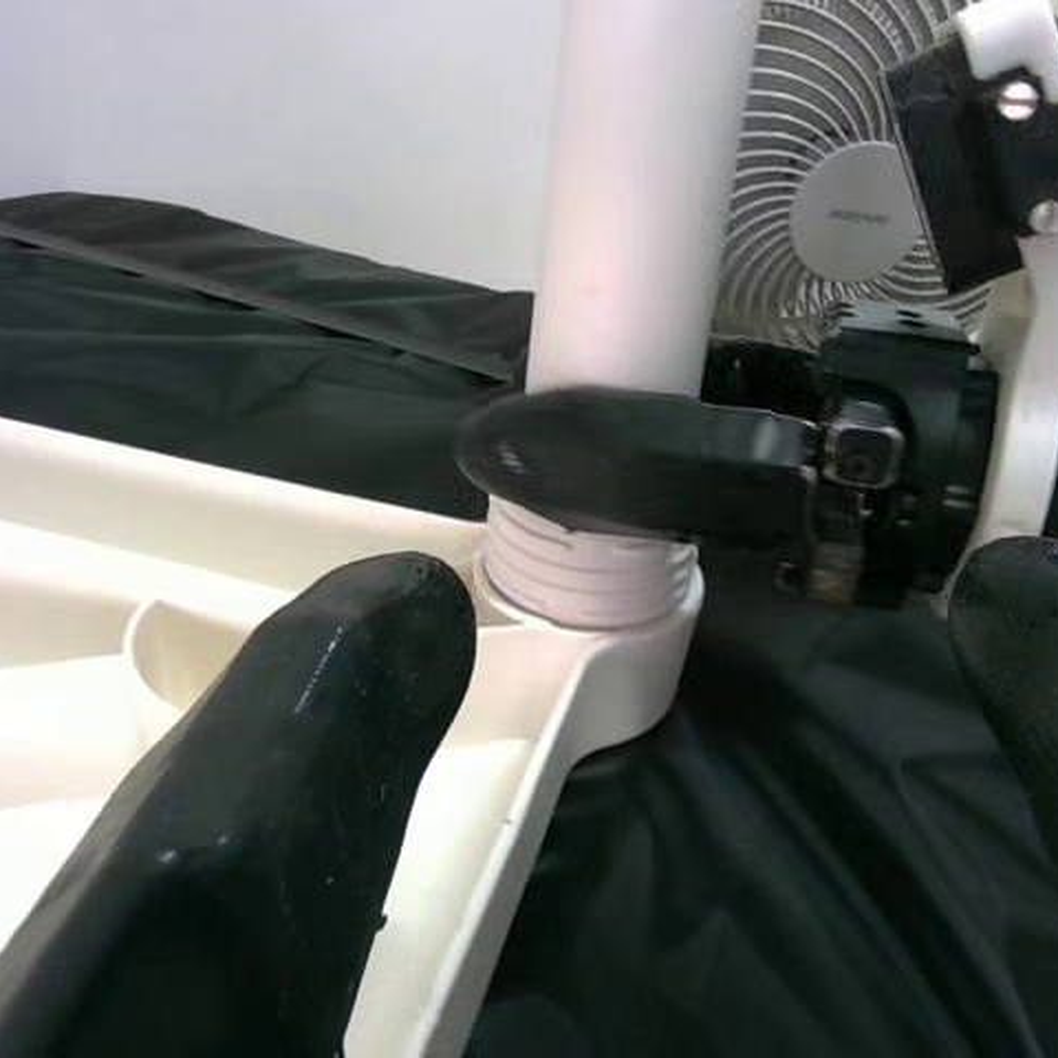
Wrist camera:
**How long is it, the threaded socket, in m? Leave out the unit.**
0.047

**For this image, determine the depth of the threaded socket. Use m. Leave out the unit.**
0.197

